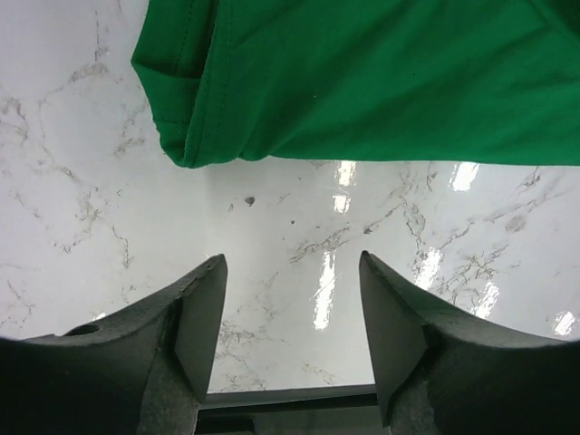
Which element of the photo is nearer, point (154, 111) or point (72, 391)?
point (72, 391)

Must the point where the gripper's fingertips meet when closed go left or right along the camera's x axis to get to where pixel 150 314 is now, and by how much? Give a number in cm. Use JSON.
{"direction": "left", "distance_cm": 3.3}

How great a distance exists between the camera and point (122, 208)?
183 mm

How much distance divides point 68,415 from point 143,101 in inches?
5.29

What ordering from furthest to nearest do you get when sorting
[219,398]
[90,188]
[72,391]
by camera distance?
[219,398], [90,188], [72,391]

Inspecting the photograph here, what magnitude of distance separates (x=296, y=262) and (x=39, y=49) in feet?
0.52

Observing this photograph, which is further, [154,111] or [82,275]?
[82,275]

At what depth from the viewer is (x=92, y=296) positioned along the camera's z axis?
21.4 cm

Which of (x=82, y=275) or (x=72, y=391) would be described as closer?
(x=72, y=391)

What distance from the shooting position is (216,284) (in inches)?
5.22

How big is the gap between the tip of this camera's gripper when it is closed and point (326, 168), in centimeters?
5.9

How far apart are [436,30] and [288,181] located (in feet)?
0.31

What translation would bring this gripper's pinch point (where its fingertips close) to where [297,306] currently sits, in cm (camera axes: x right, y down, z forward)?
(0.3, 4.0, 8.9)

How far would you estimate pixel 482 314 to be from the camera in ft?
0.87

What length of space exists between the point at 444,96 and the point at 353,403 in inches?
10.76

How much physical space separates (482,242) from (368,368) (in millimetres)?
139

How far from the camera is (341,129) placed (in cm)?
16.4

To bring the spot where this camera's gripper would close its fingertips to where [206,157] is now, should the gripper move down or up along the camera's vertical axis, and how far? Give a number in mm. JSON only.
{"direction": "up", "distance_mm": 44}

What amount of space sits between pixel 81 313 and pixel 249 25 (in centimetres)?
19.7

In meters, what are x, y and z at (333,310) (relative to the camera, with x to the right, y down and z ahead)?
(0.026, 0.063, 0.244)

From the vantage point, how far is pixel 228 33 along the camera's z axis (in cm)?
13.4

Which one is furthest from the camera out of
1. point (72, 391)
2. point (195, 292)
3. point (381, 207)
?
point (381, 207)

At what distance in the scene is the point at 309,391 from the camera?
0.980 ft

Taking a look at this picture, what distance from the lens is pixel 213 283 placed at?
0.423ft

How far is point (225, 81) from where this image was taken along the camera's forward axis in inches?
5.49

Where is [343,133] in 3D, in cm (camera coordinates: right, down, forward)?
(2.2, -4.0, 16.5)

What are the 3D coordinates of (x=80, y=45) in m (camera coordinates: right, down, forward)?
(-0.086, -0.069, 0.141)
